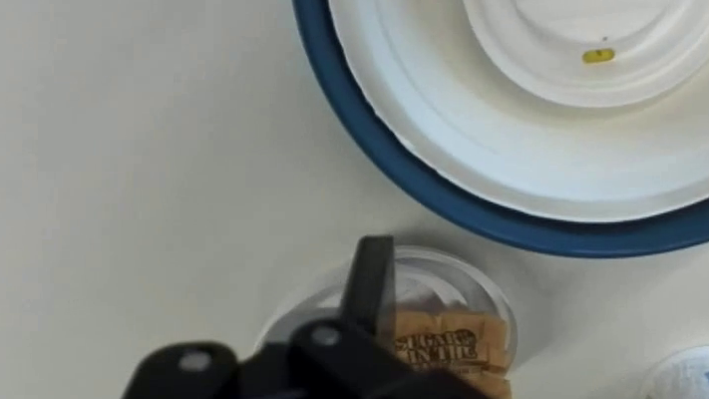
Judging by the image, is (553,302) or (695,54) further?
(553,302)

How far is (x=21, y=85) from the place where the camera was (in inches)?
11.68

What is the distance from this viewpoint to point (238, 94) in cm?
28.6

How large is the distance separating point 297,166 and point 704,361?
200 millimetres

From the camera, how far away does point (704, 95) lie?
0.22 meters

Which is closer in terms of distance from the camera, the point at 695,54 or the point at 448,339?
the point at 695,54

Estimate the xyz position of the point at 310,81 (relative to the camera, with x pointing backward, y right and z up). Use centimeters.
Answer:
(-28.0, -1.6, 4.5)

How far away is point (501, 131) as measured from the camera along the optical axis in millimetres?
225

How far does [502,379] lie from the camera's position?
1.027 ft

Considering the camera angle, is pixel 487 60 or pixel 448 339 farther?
pixel 448 339

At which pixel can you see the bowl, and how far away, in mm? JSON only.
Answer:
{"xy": [358, 95], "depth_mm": 216}

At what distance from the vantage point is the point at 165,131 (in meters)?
0.30

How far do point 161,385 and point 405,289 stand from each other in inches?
8.84

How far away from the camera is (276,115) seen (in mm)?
289

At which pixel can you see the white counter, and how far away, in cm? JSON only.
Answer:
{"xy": [95, 105], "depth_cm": 29.7}

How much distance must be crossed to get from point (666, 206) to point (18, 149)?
0.816 ft

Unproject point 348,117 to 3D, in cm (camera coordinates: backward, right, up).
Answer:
(-21.9, -0.1, 2.5)

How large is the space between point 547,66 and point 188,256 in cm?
18.2

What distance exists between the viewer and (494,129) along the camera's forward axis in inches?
8.82
